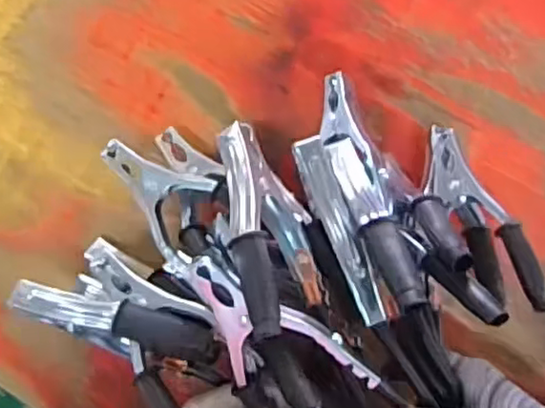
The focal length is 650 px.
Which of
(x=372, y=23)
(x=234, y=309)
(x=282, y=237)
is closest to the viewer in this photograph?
(x=234, y=309)

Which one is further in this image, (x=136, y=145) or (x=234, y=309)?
(x=136, y=145)

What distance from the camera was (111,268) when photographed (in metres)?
0.442

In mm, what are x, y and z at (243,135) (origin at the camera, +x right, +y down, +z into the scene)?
(-19, -44, 422)

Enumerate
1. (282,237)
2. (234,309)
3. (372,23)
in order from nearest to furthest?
(234,309), (282,237), (372,23)

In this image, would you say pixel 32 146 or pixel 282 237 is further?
pixel 32 146

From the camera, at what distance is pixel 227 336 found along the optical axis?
0.387 meters

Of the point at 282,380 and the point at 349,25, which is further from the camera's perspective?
the point at 349,25

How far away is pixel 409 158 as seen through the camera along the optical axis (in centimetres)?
52.4

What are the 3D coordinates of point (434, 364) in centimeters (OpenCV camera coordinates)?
(10.6, 10.5, 42.5)

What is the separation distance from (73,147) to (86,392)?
204 millimetres

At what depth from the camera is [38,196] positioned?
54.7 centimetres

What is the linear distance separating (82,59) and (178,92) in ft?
0.290

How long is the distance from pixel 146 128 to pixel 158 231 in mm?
126

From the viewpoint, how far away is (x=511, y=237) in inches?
17.08

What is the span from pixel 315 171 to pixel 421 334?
5.09 inches

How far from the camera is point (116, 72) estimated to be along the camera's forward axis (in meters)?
0.546

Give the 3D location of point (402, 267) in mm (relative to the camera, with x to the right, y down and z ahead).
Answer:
(77, 38, 386)

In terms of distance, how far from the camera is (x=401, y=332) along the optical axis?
42.8cm

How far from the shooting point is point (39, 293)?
43.2cm

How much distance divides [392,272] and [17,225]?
32.9 cm

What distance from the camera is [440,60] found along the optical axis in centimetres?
53.1

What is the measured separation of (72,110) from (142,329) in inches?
9.08
